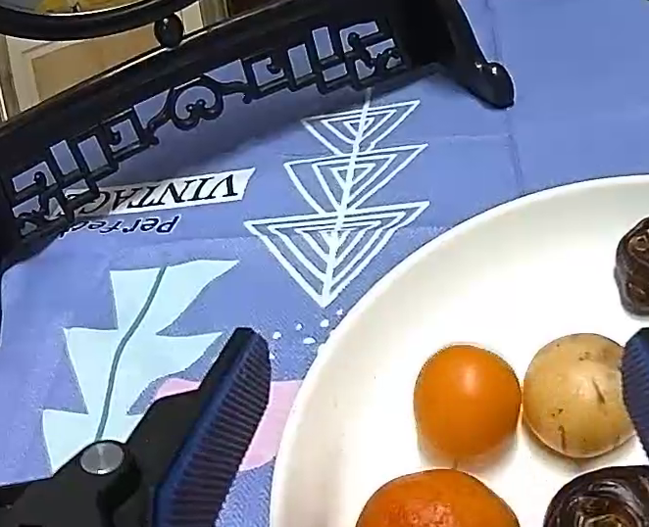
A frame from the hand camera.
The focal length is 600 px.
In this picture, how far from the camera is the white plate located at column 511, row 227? 24.0 cm
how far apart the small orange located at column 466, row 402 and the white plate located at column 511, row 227 9.2 cm
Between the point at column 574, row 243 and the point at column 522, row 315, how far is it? 4.0 cm
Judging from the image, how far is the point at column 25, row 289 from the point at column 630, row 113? 40.7 cm
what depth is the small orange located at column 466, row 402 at 17.7 cm
